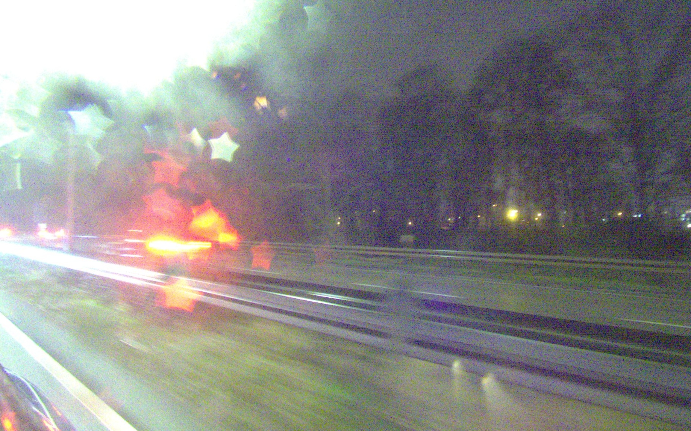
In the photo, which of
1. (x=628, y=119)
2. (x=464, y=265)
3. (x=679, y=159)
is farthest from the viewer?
(x=679, y=159)

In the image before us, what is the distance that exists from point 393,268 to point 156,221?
30719mm

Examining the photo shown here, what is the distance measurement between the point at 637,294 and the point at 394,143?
2568cm

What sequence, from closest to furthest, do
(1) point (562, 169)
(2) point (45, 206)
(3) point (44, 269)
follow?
(3) point (44, 269) → (1) point (562, 169) → (2) point (45, 206)

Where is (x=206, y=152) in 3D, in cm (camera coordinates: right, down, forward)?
(-2240, -989, 6007)

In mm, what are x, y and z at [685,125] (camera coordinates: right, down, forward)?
(23408, -6015, 26292)

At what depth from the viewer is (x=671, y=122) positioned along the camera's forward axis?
81.9 feet

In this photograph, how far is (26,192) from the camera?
3022 inches

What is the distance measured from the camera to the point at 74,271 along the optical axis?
28.7 feet

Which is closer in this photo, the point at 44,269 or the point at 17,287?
the point at 17,287

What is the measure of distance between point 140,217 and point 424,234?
33.9m

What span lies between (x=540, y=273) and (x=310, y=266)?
8.51 meters

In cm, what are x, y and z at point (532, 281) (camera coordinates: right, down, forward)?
(549, 188, 1112)

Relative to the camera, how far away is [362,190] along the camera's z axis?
2177cm

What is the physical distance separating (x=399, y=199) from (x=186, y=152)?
1581 inches

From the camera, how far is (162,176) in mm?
41087

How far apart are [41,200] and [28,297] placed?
75.6 meters

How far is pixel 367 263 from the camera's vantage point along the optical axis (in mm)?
15285

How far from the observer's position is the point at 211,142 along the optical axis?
60010mm

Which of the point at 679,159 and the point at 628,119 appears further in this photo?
the point at 679,159

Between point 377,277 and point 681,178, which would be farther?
point 681,178

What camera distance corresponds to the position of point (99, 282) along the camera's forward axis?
7.69 metres

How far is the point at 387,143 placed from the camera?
3316 centimetres
